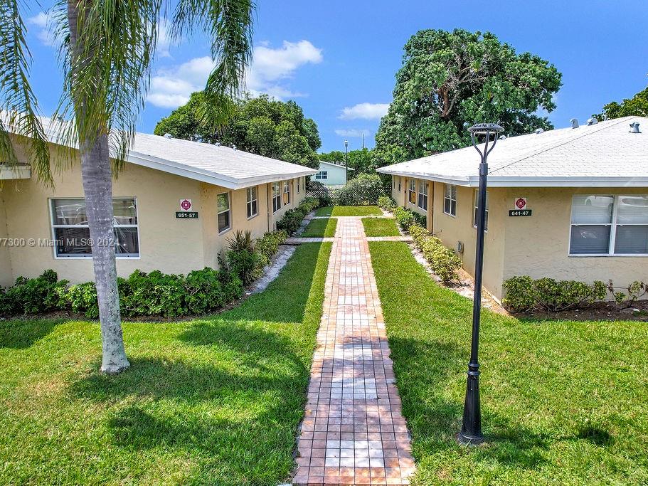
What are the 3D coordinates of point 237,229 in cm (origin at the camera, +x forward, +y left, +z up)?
(1185, 228, 35)

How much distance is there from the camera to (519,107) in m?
28.0

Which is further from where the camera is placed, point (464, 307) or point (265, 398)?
point (464, 307)

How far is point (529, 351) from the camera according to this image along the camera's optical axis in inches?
261

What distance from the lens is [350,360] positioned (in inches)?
257

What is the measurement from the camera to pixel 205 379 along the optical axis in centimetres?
586

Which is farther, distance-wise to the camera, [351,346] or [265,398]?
[351,346]

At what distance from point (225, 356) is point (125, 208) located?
4313 mm

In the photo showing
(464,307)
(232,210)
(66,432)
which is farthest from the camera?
(232,210)

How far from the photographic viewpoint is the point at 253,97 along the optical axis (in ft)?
137

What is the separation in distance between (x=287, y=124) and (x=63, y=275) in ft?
105

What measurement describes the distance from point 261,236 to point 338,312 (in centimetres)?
734

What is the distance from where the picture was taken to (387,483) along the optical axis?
154 inches

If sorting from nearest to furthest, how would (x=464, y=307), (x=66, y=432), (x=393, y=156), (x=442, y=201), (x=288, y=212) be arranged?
(x=66, y=432)
(x=464, y=307)
(x=442, y=201)
(x=288, y=212)
(x=393, y=156)

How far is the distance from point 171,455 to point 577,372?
510 cm

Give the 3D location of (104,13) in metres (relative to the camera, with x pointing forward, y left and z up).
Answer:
(4.53, 2.18, 2.29)

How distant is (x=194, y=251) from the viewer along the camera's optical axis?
906cm

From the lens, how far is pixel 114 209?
908 cm

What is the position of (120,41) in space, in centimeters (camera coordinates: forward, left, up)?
(473, 212, 210)

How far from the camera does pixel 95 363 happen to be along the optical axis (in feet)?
21.2

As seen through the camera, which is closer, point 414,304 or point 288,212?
point 414,304

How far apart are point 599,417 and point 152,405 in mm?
4988

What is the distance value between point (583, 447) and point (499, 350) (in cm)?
244
